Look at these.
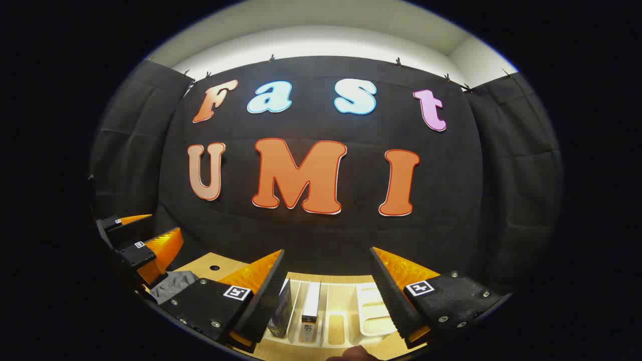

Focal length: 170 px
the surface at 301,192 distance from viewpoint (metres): 0.611
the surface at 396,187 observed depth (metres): 0.600
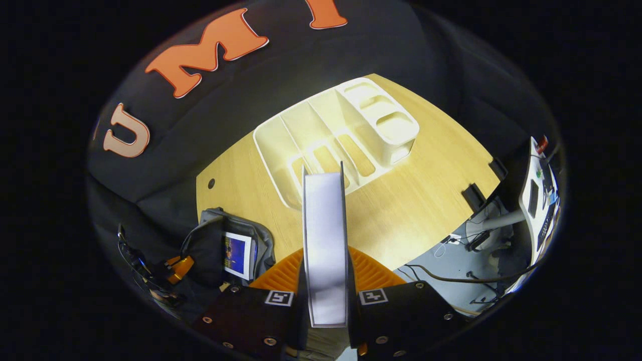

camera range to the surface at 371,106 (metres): 0.321
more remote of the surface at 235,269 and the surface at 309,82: surface at 309,82
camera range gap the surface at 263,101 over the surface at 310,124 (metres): 0.112
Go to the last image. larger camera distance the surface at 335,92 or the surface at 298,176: surface at 298,176
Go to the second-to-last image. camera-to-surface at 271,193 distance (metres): 0.617
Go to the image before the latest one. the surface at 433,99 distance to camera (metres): 0.565
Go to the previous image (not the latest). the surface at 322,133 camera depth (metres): 0.594
